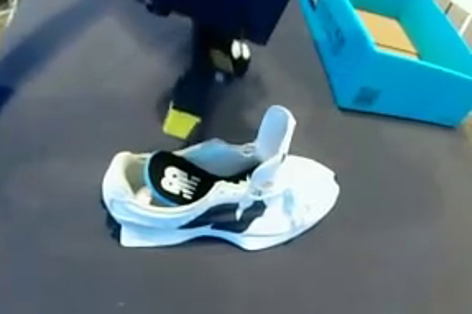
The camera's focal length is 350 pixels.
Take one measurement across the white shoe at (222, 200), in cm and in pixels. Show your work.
Physical size ≈ 12.7 cm
Endpoints: (204, 141), (235, 243)
Apparent size = √((235 − 204)² + (243 − 141)²) = 107 px
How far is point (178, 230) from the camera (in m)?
0.41
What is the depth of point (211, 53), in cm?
21.8
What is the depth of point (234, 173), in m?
0.40
